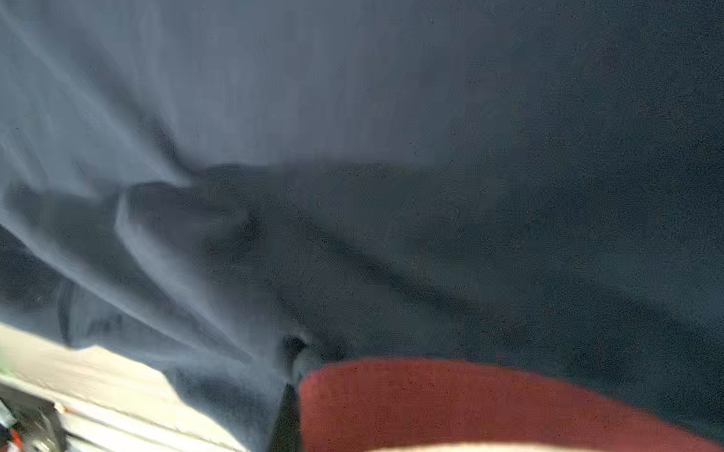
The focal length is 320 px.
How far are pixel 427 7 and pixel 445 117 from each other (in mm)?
31

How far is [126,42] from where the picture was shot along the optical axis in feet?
0.395

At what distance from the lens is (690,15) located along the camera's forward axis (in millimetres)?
91

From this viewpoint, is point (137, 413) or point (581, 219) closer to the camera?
point (581, 219)

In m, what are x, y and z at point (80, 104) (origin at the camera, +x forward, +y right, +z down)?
(0.138, -0.141, -0.057)

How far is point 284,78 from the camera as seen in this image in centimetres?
11.1

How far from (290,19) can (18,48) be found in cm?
16.1

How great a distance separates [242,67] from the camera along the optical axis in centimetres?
11.2

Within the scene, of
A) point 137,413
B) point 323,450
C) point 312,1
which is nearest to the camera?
point 323,450

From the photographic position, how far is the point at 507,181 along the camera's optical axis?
11.6 cm

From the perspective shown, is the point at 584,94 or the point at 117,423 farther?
the point at 117,423

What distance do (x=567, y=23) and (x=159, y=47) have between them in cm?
14.2

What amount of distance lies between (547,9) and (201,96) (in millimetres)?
120

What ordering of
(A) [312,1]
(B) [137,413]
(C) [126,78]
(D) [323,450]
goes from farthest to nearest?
(B) [137,413]
(C) [126,78]
(A) [312,1]
(D) [323,450]

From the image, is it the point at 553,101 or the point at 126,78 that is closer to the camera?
the point at 553,101

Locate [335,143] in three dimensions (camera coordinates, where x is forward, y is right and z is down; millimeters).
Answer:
(118, -11, -29)

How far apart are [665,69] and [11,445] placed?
1.766 ft

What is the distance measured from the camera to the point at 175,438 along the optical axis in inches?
9.70

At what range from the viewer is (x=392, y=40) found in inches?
3.98

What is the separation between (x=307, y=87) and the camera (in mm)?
111

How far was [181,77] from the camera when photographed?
119mm

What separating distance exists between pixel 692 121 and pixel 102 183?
237 mm

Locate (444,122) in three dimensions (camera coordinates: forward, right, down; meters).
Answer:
(0.110, 0.027, -0.033)
